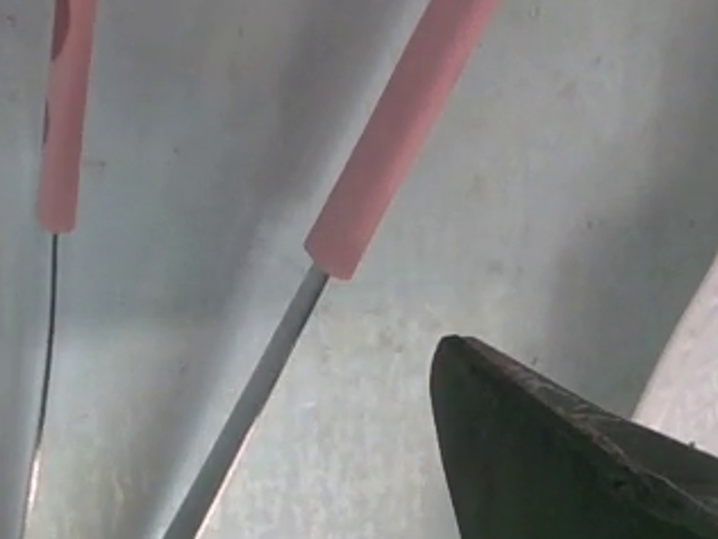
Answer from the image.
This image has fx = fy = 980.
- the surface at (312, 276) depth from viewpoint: 19 centimeters
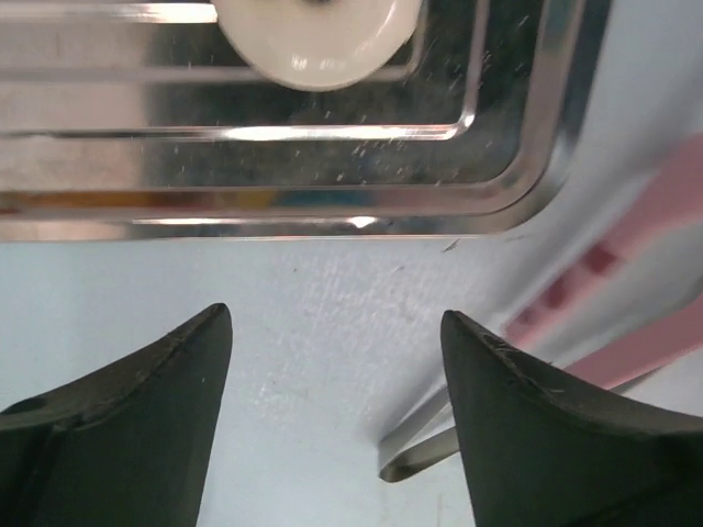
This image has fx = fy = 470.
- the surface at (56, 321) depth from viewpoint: 23 centimeters
